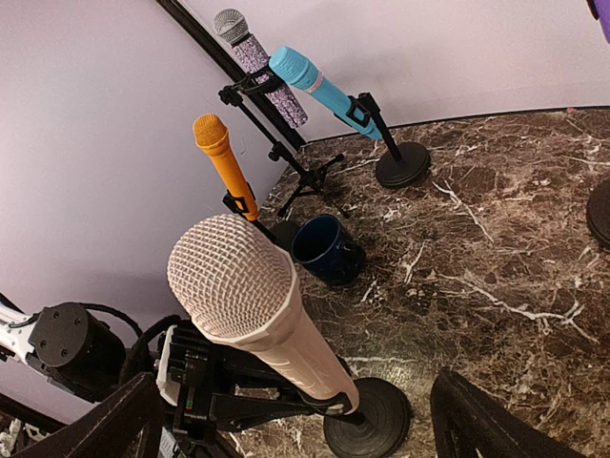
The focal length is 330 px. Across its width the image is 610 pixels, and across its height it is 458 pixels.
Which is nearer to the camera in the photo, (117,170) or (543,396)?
(543,396)

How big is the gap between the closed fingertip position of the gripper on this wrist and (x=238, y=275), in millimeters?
50

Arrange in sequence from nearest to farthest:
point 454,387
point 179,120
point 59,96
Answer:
point 454,387 < point 59,96 < point 179,120

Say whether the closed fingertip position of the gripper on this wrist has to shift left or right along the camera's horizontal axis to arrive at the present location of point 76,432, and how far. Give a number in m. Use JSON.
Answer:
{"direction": "left", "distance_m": 0.052}

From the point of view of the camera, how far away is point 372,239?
0.534 m

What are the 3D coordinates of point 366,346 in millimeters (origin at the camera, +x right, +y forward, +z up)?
(95, 417, -158)

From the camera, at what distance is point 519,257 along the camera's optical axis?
1.135 feet

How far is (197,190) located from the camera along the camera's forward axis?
78.2 cm

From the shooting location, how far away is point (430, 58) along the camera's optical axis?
0.519 metres

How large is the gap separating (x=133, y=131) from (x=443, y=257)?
2.234 ft

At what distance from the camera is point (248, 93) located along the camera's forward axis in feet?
1.584

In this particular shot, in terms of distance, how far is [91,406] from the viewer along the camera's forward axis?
608 millimetres

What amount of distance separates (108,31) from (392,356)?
87.3cm

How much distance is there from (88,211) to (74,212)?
3.1 centimetres

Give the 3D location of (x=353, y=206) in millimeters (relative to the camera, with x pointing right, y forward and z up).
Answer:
(108, 614, 44)

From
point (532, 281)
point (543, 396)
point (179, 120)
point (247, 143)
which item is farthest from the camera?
point (247, 143)

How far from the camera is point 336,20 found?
54.7 cm

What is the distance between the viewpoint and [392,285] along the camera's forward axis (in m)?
0.453

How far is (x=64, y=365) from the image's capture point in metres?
0.178

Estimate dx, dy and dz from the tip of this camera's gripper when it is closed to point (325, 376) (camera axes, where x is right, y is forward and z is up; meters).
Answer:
(0.018, 0.097, -0.040)

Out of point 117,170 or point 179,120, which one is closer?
point 117,170

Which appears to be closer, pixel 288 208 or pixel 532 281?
pixel 532 281

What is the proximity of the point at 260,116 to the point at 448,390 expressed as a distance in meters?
0.903

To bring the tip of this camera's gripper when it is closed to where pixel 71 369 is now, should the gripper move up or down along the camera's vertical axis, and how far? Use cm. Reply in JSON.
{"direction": "down", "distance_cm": 4.9}

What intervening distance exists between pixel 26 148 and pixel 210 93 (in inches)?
18.71

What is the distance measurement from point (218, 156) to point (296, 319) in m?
0.366

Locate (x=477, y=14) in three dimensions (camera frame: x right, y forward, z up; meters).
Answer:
(0.294, 0.395, 0.349)
